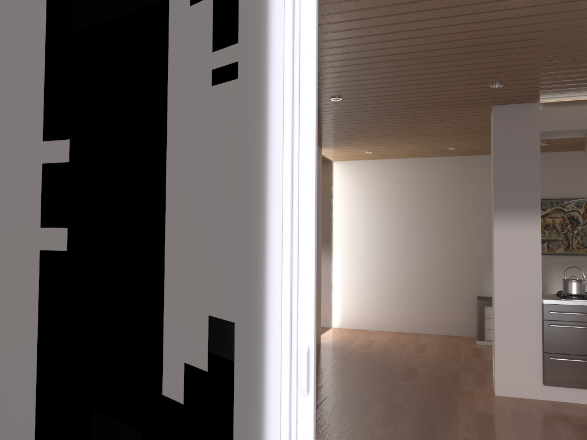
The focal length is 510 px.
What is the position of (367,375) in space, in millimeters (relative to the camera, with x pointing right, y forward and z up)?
(780, 5342, -1635)

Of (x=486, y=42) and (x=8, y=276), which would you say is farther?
(x=486, y=42)

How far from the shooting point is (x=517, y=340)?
4.65m

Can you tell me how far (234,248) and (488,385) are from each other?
4143 millimetres

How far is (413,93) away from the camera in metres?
4.40

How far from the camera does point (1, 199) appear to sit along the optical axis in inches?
85.3

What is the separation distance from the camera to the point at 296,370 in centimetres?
174

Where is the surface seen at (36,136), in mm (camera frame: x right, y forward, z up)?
(-1071, 2117, 347)

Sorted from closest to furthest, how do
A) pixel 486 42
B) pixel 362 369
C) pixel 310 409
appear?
pixel 310 409
pixel 486 42
pixel 362 369

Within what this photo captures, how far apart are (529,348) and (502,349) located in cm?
23

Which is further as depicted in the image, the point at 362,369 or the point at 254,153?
the point at 362,369

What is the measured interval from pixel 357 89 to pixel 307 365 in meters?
3.06

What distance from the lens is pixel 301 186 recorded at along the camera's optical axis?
177 cm

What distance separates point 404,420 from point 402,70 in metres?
2.72

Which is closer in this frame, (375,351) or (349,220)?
(375,351)

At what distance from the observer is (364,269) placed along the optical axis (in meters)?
8.08

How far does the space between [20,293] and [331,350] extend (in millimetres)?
4874

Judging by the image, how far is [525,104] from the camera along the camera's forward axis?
470cm

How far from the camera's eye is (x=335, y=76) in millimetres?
3972

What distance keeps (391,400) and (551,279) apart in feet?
12.9

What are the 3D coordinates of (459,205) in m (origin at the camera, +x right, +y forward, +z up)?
(2.50, 7.65, 0.22)

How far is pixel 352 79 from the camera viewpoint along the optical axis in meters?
4.04

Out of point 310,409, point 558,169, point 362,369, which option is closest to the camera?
point 310,409
